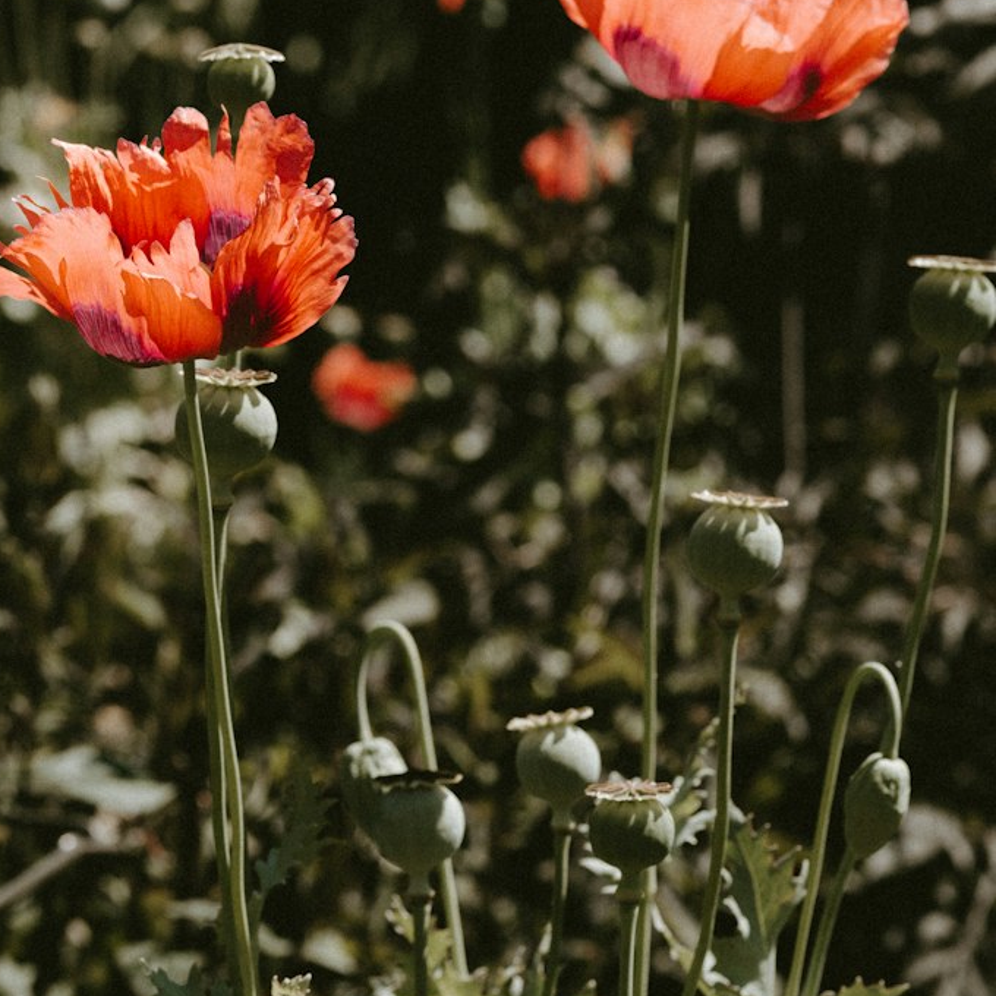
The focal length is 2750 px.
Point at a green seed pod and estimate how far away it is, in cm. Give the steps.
Location: (232, 426)
Endpoints: (221, 507), (238, 369)
Size in the image = sqrt((238 - 221)^2 + (507 - 369)^2) = 139 px
True size: about 3.3 cm
Depth = focal length * true size / size in the image = 2750 * 3.3 / 139 = 65.3 cm
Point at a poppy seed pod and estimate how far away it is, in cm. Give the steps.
Location: (736, 544)
Endpoints: (730, 604), (743, 492)
Size in the image = sqrt((743 - 730)^2 + (604 - 492)^2) = 113 px
True size: about 2.7 cm
Depth = focal length * true size / size in the image = 2750 * 2.7 / 113 = 65.7 cm
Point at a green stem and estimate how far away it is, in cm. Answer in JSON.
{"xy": [223, 753], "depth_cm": 67.1}
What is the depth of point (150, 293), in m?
0.642
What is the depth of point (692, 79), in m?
0.700
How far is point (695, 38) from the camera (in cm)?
69.4
